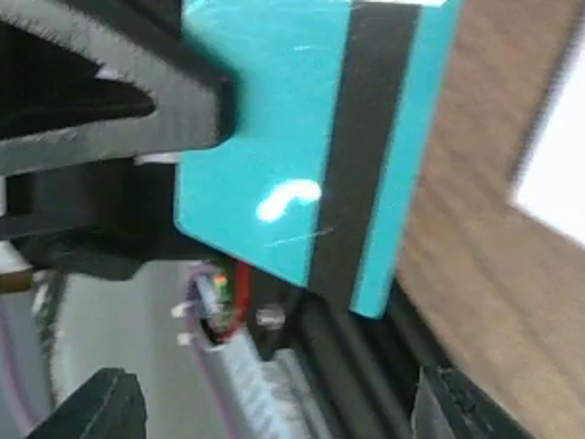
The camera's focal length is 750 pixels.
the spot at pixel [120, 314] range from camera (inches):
28.5
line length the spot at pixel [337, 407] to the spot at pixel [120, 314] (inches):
14.8
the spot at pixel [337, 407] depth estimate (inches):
15.7
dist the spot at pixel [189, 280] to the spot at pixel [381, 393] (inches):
9.2
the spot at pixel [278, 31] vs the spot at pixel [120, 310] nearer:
spot at pixel [278, 31]
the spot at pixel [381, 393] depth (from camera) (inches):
14.5
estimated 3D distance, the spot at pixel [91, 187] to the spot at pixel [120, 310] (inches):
13.2
